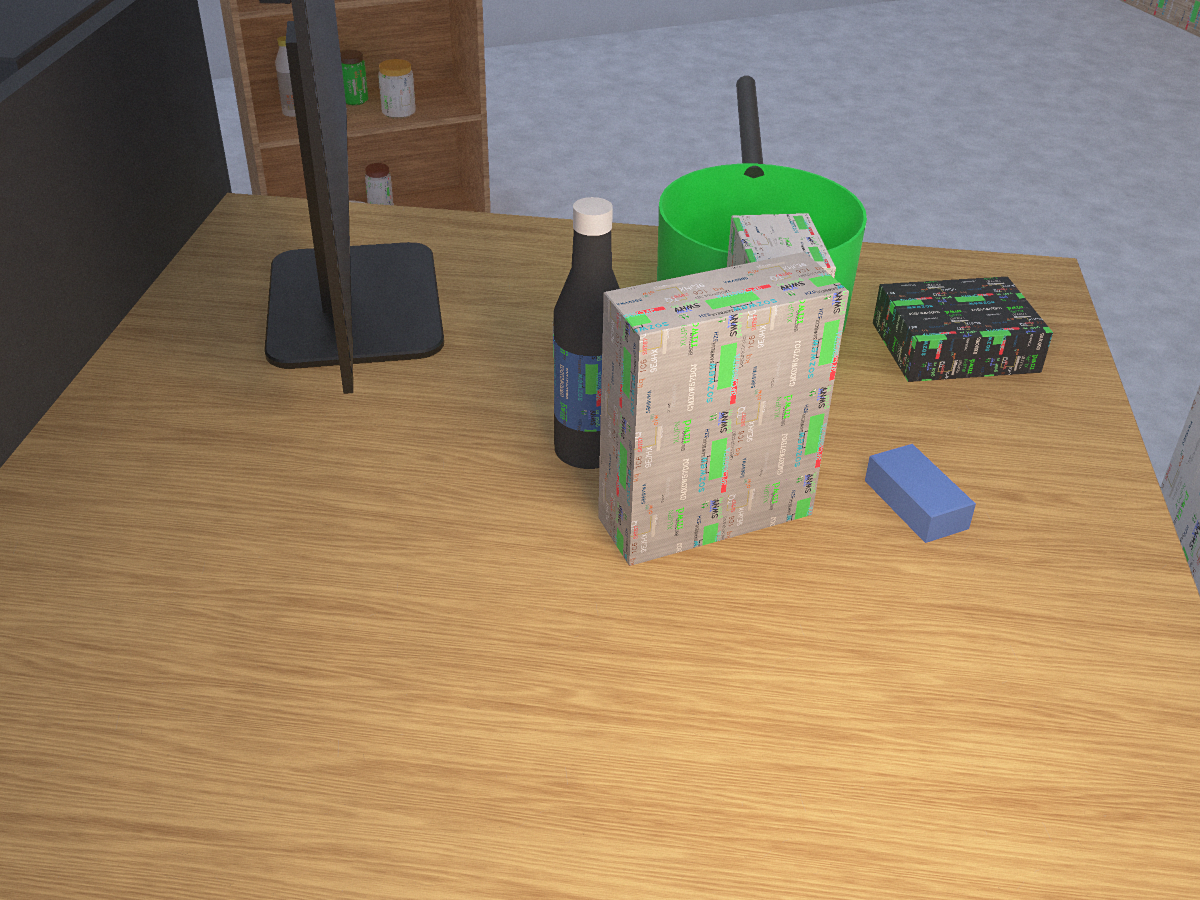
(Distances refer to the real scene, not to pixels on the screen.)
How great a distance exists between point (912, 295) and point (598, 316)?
38.8 centimetres

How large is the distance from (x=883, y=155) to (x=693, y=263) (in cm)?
248.9

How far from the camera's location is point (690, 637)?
0.90m

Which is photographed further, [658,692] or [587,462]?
[587,462]

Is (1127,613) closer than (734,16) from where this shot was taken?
Yes

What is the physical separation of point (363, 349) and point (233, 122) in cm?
264.4

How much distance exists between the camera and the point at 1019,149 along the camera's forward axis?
11.457 ft

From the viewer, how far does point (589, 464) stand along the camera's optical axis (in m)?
1.05

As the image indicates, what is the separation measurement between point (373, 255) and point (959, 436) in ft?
2.08

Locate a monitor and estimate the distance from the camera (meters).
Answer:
(378, 270), 1.288 meters

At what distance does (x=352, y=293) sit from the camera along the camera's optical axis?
1251mm

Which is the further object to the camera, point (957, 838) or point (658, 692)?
point (658, 692)

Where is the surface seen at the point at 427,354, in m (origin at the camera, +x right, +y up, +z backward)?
(-0.165, 0.091, -1.174)

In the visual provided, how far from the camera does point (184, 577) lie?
0.94m

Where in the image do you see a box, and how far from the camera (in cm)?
[715, 402], 88.8 cm

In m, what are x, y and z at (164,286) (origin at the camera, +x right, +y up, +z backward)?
(-0.451, 0.169, -1.274)

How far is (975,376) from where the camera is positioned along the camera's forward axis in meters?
1.17

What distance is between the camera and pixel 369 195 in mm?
3044

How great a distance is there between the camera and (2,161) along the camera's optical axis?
1.00 metres
